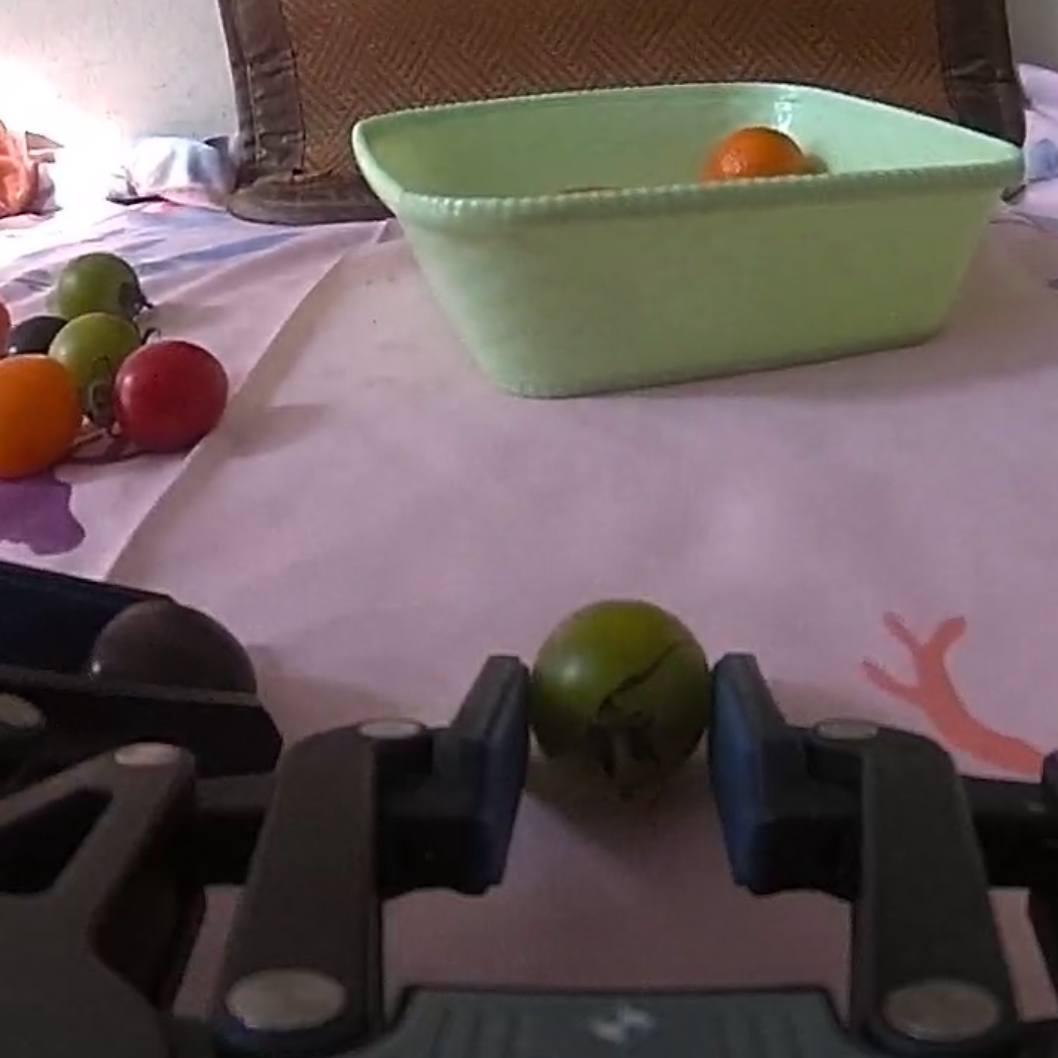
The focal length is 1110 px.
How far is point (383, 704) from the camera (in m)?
0.176
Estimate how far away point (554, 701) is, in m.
0.138
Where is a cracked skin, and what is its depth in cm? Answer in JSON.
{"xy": [618, 691], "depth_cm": 13.6}
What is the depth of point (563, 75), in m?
0.526
